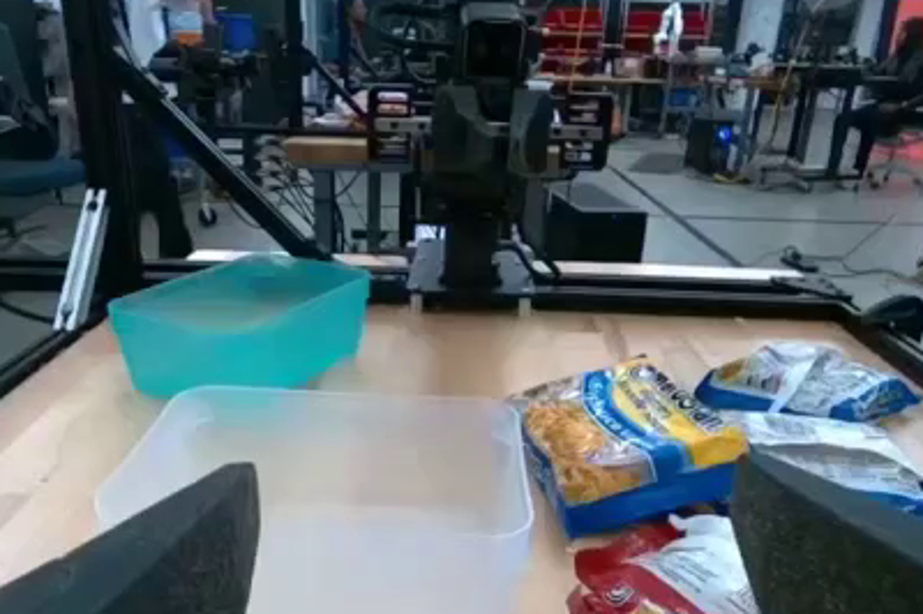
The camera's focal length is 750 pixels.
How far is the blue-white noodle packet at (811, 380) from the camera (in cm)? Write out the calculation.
Real size ~ 15.6 cm
Endpoints: (708, 371), (911, 389)
Apparent size = sqrt((911 - 708)**2 + (389 - 371)**2) = 204 px
Depth = focal length * real size / apparent size = 750 * 15.6 / 204 = 57.4 cm
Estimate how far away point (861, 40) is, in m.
4.302
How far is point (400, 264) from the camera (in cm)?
82.7
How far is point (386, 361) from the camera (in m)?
0.649
